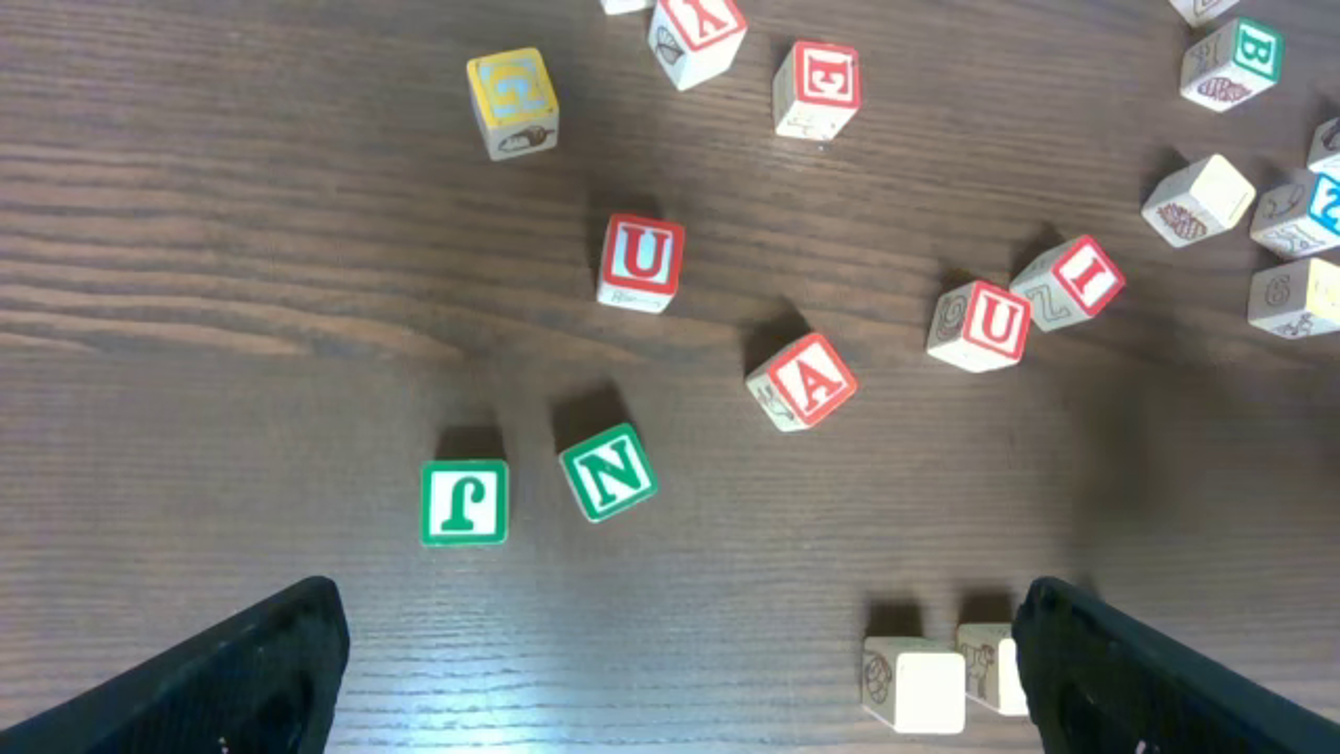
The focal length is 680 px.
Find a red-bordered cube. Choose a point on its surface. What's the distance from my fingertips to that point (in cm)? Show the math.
Where the fingertips would meet: pixel (668, 619), depth ≈ 9.5 cm
Red-bordered cube: pixel (643, 241), depth ≈ 27.2 cm
Forward = object depth - fingertip depth = 27.2 - 9.5 = 17.7 cm
Right of the fingertips ≈ -1.2 cm
Down from the fingertips ≈ -8.8 cm
Distance = sqrt(forward^2 + right^2 + down^2) = sqrt(17.7^2 + (-1.2)^2 + (-8.8)^2) = 19.8 cm
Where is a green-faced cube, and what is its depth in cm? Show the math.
Location: (608, 468)
Opposite edges: (574, 491), (646, 455)
Size in the image = sqrt((646 - 574)^2 + (491 - 455)^2) = 80 px
True size ≈ 3.0 cm
Depth = focal length * true size / size in the image = 680 * 3.0 / 80 = 25.5 cm
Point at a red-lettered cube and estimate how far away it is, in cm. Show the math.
Location: (802, 384)
Opposite edges: (767, 411), (839, 357)
Size in the image = sqrt((839 - 767)^2 + (411 - 357)^2) = 90 px
True size ≈ 3.7 cm
Depth = focal length * true size / size in the image = 680 * 3.7 / 90 = 28.0 cm
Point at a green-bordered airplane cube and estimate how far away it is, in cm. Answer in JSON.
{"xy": [1236, 59], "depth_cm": 35.2}
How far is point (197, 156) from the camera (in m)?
0.272
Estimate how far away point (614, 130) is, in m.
0.309
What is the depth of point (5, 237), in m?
0.255
